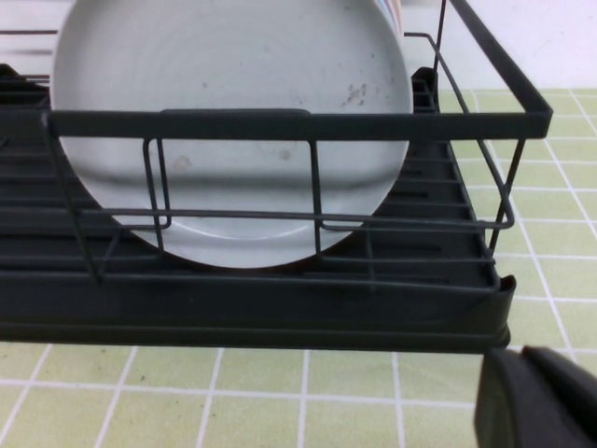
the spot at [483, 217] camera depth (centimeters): 37
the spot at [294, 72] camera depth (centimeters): 29
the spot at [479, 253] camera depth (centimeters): 32
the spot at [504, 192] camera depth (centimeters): 27
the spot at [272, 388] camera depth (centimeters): 27
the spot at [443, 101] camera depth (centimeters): 50
